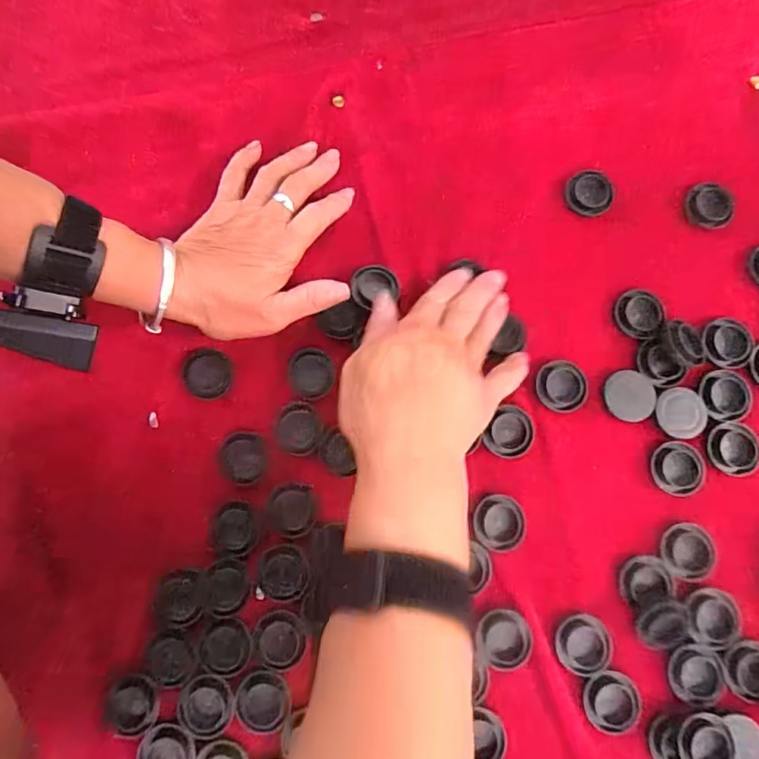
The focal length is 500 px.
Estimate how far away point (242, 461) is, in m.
0.320
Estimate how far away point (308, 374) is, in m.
0.325
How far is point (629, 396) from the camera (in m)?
0.324
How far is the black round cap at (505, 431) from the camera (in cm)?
32.5
